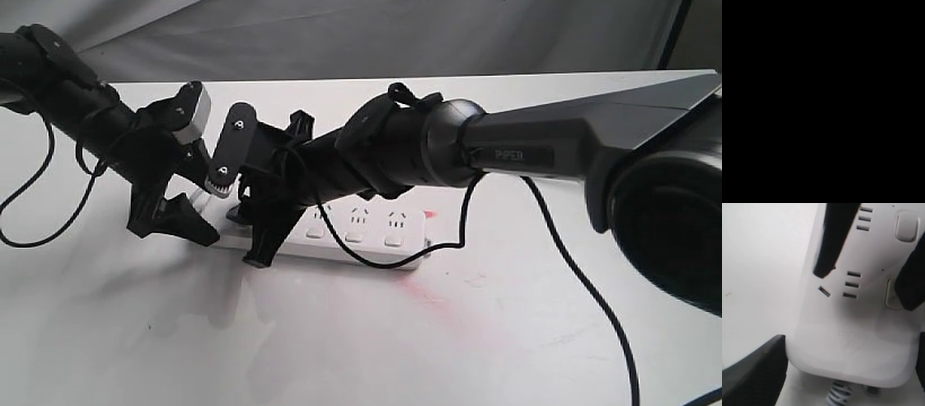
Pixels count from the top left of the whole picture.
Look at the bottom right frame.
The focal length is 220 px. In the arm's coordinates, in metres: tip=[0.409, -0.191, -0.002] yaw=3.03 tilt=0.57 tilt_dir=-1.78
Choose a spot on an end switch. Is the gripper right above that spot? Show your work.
End switch: at (887, 294)
Where the gripper would land: (852, 358)
Gap right in the image ~ 0.017 m
Gap up in the image ~ 0.033 m
Image right, in the arm's axes = (cos(yaw), sin(yaw)) = (cos(3.03), sin(3.03)) = (-0.994, 0.111)
Image up, in the arm's axes = (-sin(yaw), cos(yaw)) = (-0.111, -0.994)
Move = gap right * image right + gap up * image up = 0.017 * (-0.994, 0.111) + 0.033 * (-0.111, -0.994) = (-0.021, -0.031) m
New position = tip + move = (0.409, -0.191) + (-0.021, -0.031) = (0.388, -0.222) m
Length of the move = sqrt((-0.021)**2 + (-0.031)**2) = 0.037 m
Lined up (within 0.02 m)? 0.037 >= 0.02, so no
